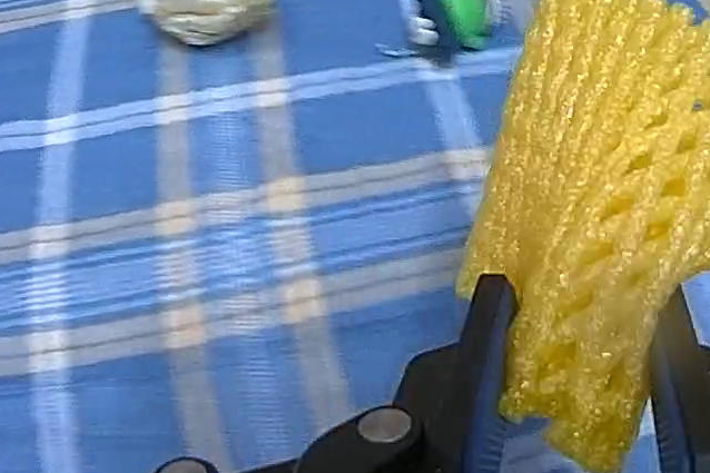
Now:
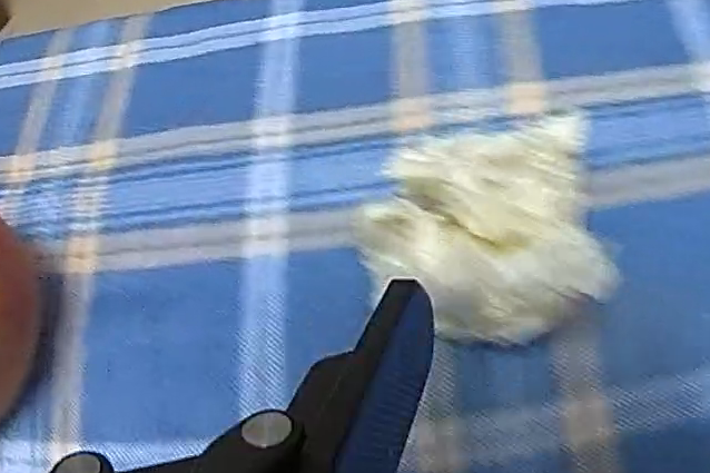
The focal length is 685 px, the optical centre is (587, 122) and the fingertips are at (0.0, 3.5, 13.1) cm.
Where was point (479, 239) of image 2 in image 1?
out of view
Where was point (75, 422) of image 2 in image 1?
out of view
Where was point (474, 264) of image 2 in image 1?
out of view
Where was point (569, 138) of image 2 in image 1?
out of view
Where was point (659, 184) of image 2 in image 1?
out of view
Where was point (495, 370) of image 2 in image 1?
[215, 64]
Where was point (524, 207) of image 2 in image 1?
out of view
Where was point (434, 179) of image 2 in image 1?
out of view
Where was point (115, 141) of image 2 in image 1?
out of view
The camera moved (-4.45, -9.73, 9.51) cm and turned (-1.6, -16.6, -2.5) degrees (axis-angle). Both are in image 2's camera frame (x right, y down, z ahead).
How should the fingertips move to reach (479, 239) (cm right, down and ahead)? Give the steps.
In image 1: out of view, so can't triangulate
Depth ≈ 15.0 cm
Right of the camera = (x - centre x) × depth / focal length = (479 - 587) × 15.0 / 685 = -2.4 cm
Down from the camera = (y - centre y) × depth / focal length = (239 - 122) × 15.0 / 685 = 2.6 cm
Offset = (right, down, depth) - fingertips = (-2.4, 2.6, 15.0) - (0.0, 3.5, 13.1) = (-2.4, -0.9, 1.9) cm
Between the fingers? no
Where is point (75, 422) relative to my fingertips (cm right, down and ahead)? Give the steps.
In image 1: out of view, so can't triangulate
Depth ≈ 13.8 cm
Right of the camera ≈ -14.4 cm
Down from the camera ≈ 8.4 cm
Offset = (right, down, depth) - fingertips = (-14.4, 8.4, 13.8) - (0.0, 3.5, 13.1) = (-14.4, 4.9, 0.7) cm
Between the fingers? no
